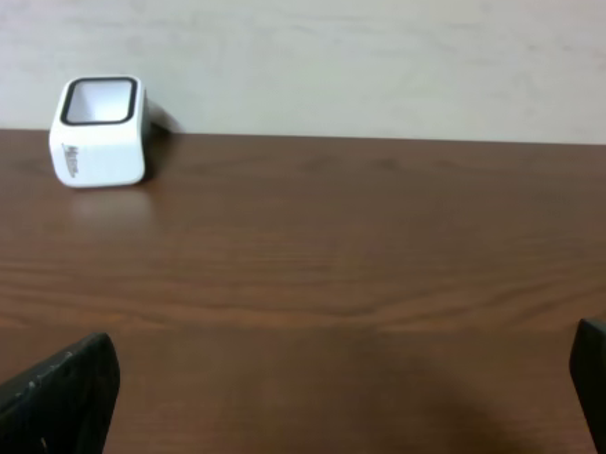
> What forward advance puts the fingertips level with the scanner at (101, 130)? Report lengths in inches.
14.5 in
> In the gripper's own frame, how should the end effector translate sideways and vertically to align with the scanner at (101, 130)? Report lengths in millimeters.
Left: 241 mm and down: 49 mm
